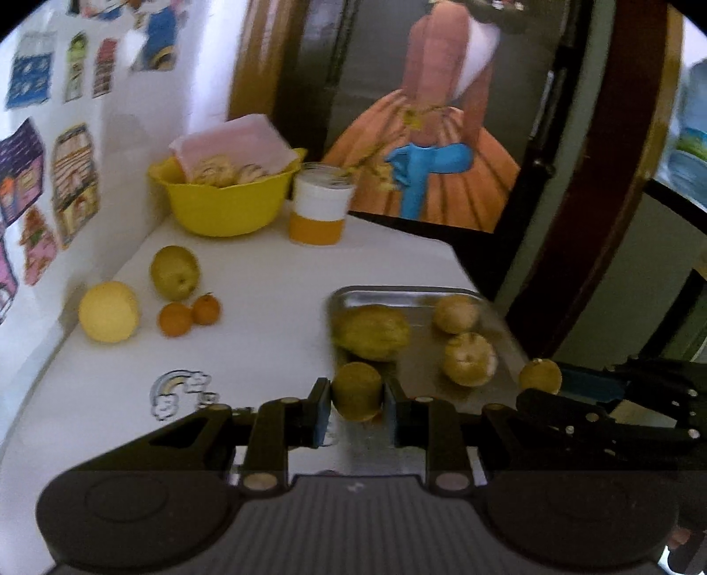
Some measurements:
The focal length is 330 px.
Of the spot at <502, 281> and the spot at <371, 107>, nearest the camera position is the spot at <371, 107>.
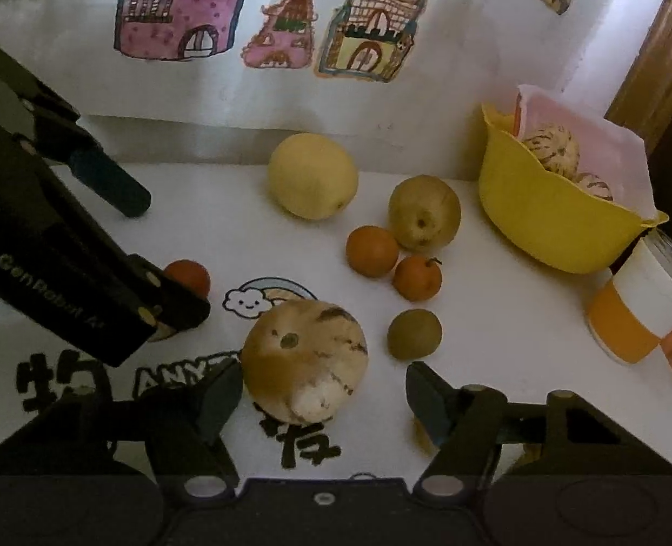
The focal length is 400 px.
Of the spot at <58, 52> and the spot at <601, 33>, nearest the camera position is the spot at <58, 52>.
